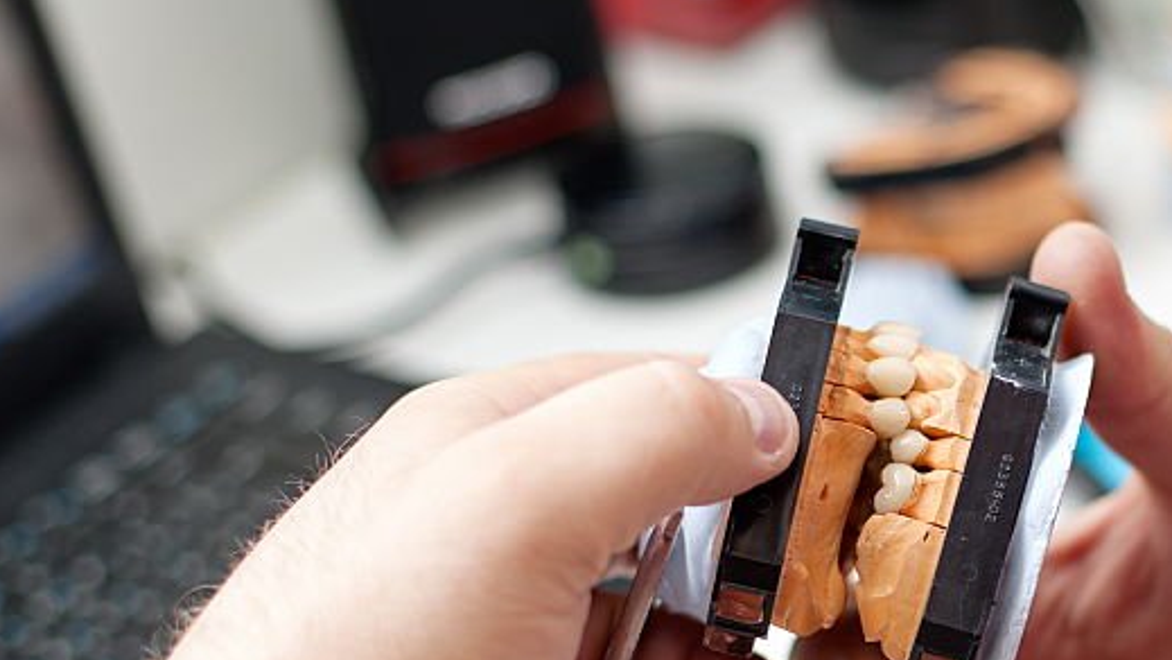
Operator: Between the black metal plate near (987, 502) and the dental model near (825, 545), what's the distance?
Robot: Looks like 3.5 cm.
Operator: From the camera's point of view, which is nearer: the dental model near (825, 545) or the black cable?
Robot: Closer: the dental model
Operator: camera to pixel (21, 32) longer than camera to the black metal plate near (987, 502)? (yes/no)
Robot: yes
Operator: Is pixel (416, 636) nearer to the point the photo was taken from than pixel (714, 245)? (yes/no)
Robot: yes
